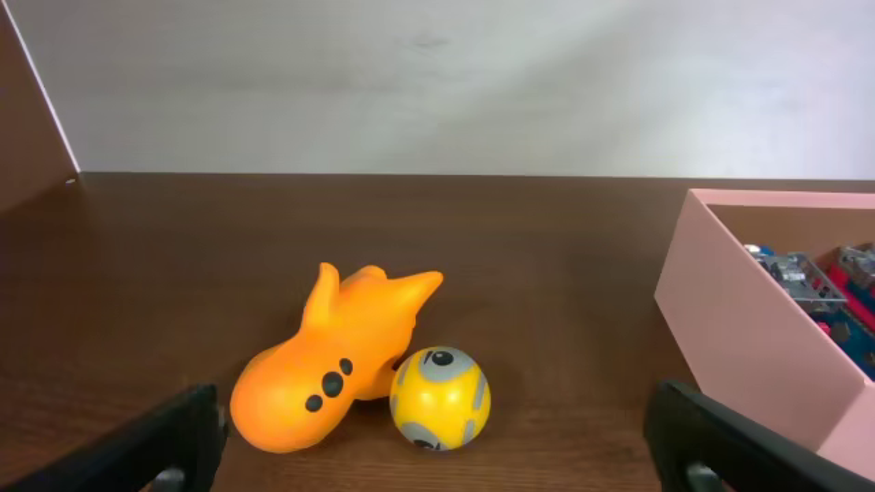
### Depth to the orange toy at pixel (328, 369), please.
About 250 millimetres from the camera.

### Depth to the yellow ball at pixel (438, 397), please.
About 235 millimetres from the camera.

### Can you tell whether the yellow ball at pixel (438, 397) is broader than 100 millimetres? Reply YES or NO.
NO

